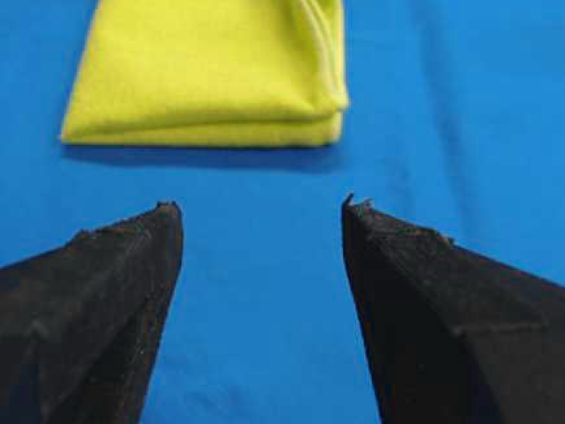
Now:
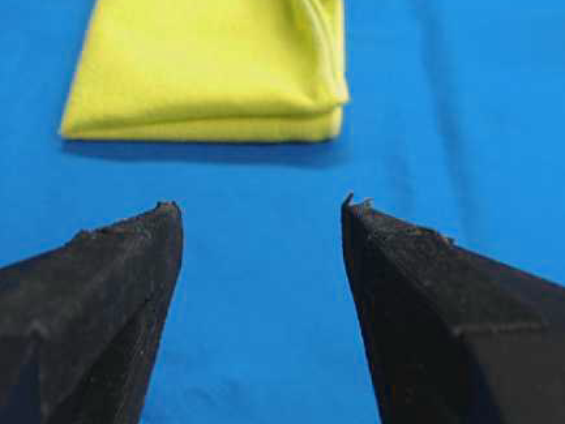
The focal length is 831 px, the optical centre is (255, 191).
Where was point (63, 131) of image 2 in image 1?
[63, 136]
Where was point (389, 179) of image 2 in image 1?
[388, 183]
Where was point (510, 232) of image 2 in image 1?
[509, 236]
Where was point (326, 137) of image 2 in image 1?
[326, 142]
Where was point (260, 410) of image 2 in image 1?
[260, 413]
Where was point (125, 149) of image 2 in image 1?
[126, 153]
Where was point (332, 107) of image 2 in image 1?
[331, 112]
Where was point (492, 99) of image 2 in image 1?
[491, 103]
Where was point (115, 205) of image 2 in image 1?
[115, 209]
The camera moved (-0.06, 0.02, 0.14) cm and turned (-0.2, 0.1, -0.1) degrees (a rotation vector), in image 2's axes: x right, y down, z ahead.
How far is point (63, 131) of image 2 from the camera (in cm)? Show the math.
Match in image 1: (63, 136)
Lens distortion: small
Without the rotation = (63, 136) rotated by (0.2, -0.1, 0.1) degrees = (62, 133)
Parallax in y = 133 − 131 = 2 px, too small to triangulate
Estimated depth ≈ 41.3 cm
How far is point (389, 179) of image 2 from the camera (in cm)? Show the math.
Match in image 1: (388, 183)
Lens distortion: small
Without the rotation = (388, 183) rotated by (0.2, -0.1, 0.1) degrees = (387, 180)
Parallax in x = 387 − 389 = -2 px, too small to triangulate
Estimated depth ≈ 39.3 cm
